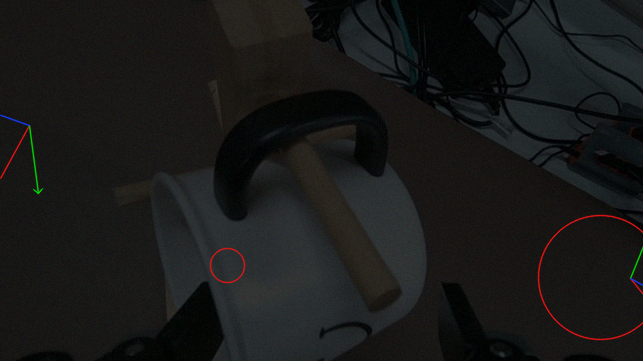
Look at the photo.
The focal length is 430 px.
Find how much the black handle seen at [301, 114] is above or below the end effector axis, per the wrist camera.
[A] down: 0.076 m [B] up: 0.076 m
[B] up: 0.076 m
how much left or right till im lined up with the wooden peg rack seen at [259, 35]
left: 0.017 m
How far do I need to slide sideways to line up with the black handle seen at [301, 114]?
left: 0.006 m
